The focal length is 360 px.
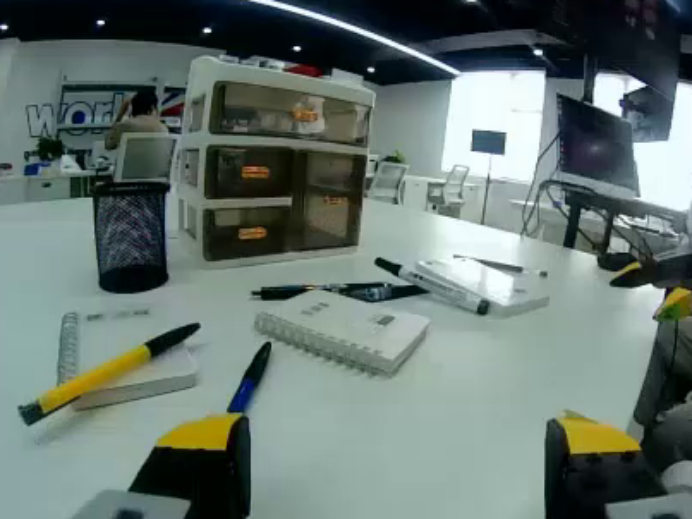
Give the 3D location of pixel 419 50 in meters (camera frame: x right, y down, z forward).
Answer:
(0.978, -3.005, 4.517)

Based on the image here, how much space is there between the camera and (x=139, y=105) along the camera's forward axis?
2.208 metres

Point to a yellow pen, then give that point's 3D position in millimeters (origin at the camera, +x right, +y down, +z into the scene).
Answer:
(105,373), at (-136, 63, 162)

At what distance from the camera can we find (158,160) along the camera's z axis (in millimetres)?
2136

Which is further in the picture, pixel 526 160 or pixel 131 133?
pixel 526 160

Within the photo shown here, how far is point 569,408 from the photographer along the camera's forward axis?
0.598ft

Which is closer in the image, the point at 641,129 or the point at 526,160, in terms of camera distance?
the point at 641,129

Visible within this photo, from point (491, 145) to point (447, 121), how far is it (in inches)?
35.82

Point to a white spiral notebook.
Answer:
[344, 327]

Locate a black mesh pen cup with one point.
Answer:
(131, 236)

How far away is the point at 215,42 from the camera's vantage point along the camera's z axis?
457.4 centimetres

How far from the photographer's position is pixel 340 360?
0.237 metres

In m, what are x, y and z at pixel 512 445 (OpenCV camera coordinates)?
(0.083, 0.099, 0.157)

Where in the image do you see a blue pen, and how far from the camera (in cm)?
(249, 377), 20.0 cm

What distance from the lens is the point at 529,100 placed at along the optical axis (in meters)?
4.224

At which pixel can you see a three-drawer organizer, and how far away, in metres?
(275, 162), 0.410 metres

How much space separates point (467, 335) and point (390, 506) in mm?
185

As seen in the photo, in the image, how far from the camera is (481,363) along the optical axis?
0.242 meters

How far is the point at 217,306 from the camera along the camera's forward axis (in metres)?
0.303

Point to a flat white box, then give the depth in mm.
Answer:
[486,282], 382 mm

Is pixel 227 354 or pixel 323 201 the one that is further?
pixel 323 201

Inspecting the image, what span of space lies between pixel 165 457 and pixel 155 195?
292 millimetres

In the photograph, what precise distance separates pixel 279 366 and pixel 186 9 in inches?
207.35
